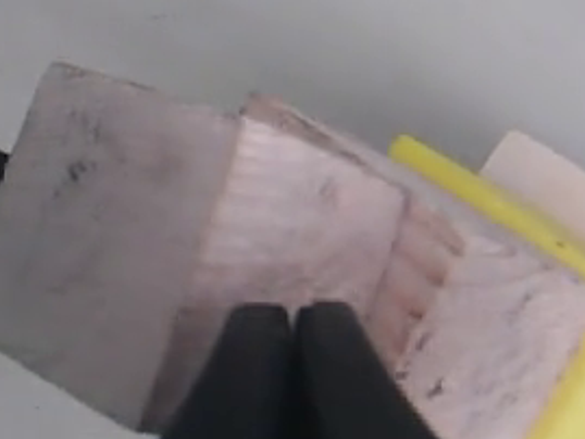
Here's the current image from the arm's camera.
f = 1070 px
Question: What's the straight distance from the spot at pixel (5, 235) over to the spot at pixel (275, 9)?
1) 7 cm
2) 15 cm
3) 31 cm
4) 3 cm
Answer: 3

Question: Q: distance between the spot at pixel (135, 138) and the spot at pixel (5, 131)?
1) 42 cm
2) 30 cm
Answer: 1

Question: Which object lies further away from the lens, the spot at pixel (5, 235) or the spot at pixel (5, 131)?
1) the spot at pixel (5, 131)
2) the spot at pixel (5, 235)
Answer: 1

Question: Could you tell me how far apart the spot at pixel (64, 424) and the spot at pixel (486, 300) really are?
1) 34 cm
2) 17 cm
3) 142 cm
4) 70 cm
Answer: 1

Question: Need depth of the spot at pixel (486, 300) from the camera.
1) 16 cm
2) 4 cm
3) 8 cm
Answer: 1

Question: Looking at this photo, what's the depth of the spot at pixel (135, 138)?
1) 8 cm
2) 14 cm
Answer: 2

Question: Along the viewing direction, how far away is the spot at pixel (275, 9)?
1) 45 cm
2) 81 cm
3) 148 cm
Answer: 1

